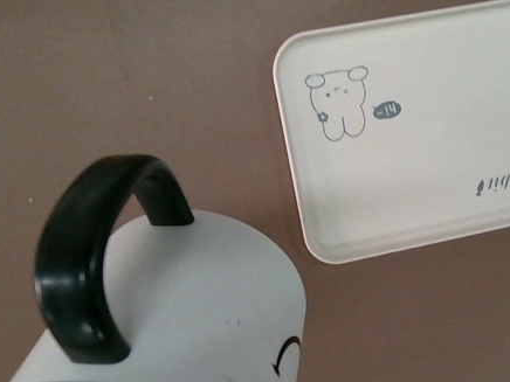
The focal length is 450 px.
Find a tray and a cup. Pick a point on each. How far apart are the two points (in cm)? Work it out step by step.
Tray: pixel (435, 123), depth ≈ 44.5 cm
Cup: pixel (164, 358), depth ≈ 11.9 cm
Gap across the image ≈ 22.7 cm
Depth gap = 44.5 − 11.9 = 32.6 cm
Distance = √(gap across the image² + depth gap²) = √(22.7² + 32.6²) = 39.7 cm
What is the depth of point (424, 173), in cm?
45.8
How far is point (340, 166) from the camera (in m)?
0.443
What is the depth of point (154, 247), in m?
0.147
